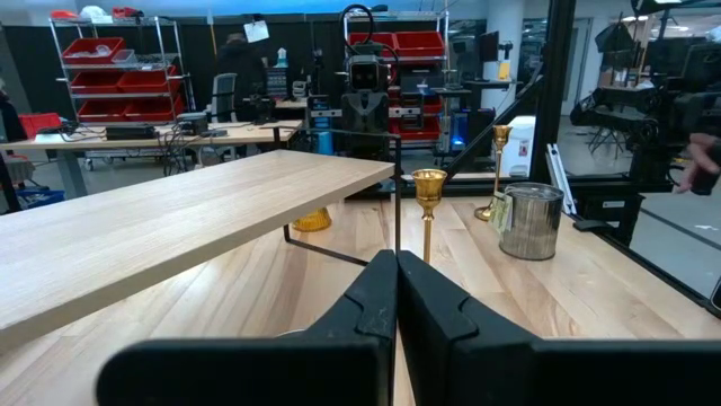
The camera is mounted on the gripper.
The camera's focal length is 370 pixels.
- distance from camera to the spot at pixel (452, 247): 54.4 cm.
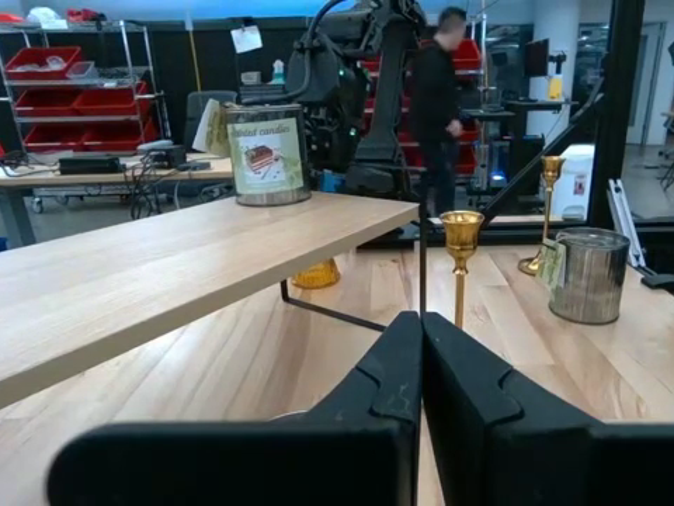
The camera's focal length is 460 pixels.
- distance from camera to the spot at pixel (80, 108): 361.6 cm.
